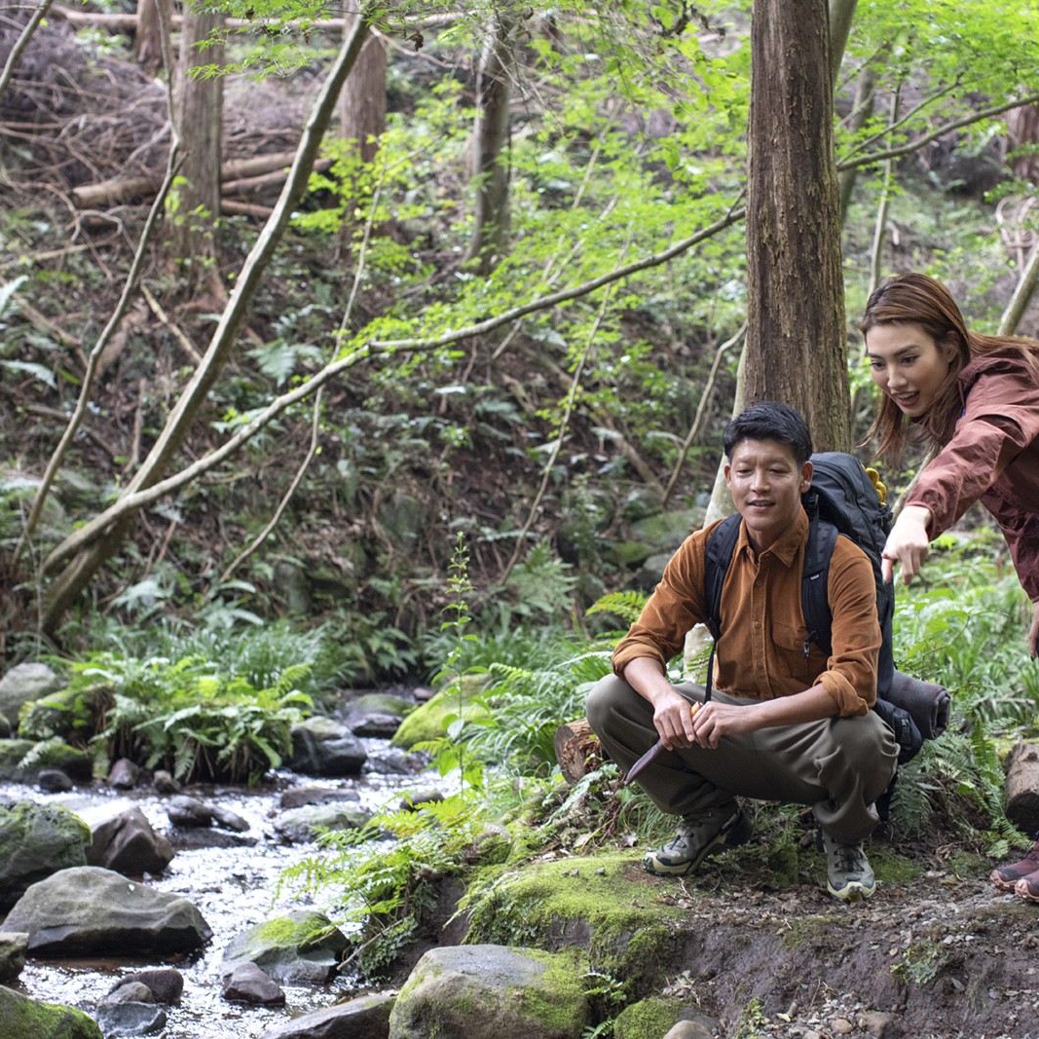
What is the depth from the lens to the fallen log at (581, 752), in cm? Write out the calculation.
Opposite edges: (559, 726), (580, 780)
True span across the line of sight ≈ 23.3 cm
Apparent span = √((580 - 559)² + (780 - 726)²) = 58 px
Focal length ≈ 1100 px
Distance = focal length · true span / apparent span = 1100 · 23.3 / 58 = 441.9 cm
